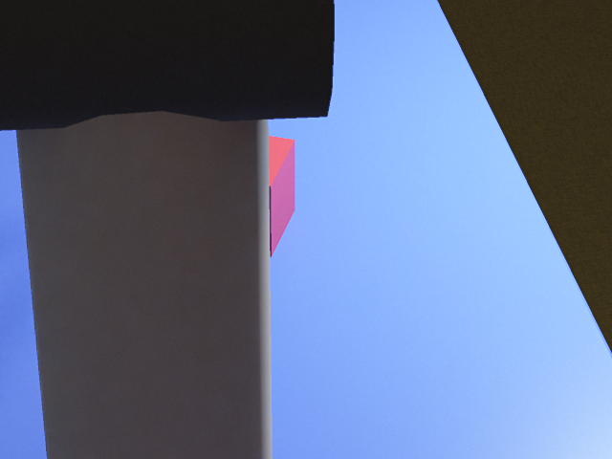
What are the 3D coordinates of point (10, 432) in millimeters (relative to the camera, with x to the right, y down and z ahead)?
(-126, 87, 891)

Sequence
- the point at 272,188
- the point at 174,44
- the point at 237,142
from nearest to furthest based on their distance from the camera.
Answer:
the point at 174,44 → the point at 237,142 → the point at 272,188

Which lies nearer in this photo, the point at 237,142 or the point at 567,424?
the point at 237,142

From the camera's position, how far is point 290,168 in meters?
1.002

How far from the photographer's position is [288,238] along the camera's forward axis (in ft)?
3.301

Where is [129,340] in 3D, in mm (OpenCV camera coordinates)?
(-42, 26, 494)

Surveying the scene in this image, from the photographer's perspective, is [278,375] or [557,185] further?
[557,185]

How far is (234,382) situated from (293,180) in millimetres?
503

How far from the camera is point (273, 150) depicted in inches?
39.14

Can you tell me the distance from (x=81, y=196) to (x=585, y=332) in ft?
1.670

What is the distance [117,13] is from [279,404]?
489 mm

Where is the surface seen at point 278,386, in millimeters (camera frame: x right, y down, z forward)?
(-12, 69, 915)

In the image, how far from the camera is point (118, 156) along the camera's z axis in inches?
18.25

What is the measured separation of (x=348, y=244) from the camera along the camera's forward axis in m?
1.002

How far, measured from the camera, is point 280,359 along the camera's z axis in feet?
3.055

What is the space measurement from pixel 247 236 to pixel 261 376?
47 mm

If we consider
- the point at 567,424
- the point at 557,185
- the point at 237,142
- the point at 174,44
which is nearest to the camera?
the point at 174,44

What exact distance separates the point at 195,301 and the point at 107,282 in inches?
0.85

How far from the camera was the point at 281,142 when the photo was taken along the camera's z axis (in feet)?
3.280

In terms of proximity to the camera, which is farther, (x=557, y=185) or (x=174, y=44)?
(x=557, y=185)

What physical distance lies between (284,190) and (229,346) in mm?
496

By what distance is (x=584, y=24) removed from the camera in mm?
2583

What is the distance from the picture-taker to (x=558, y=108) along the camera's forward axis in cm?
242.4
